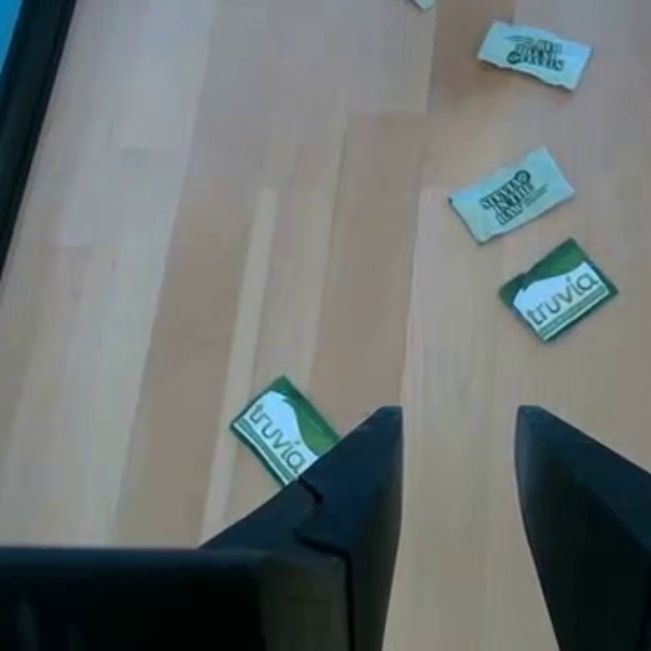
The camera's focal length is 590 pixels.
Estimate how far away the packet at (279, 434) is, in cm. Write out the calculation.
Physical size ≈ 3.8 cm
Edges: (256, 455), (313, 405)
Size in pixels = sqrt((313 - 256)^2 + (455 - 405)^2) = 76 px
Depth = focal length * physical size / size in pixels = 590 * 3.8 / 76 = 29.5 cm
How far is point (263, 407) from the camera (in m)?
0.305
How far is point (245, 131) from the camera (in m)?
0.352
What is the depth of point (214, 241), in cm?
33.4
